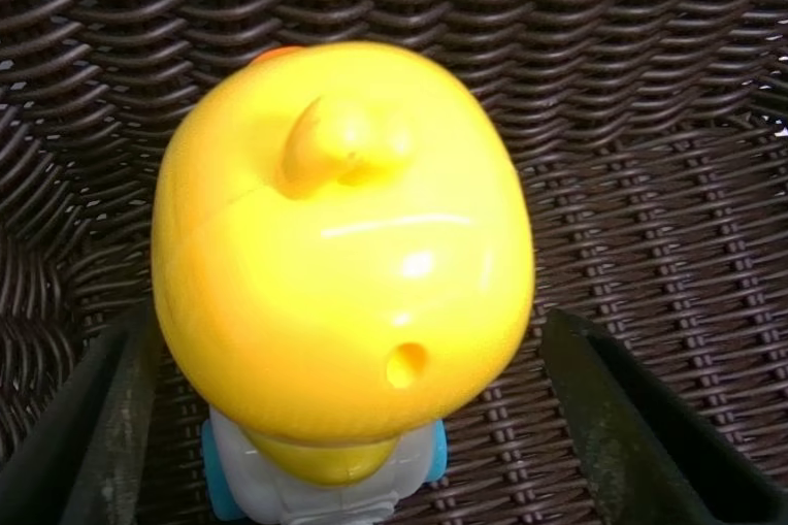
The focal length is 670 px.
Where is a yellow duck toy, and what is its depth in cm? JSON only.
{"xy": [342, 247], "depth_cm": 7.0}
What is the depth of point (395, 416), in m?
0.080
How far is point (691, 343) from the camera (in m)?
0.196
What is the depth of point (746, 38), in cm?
18.2
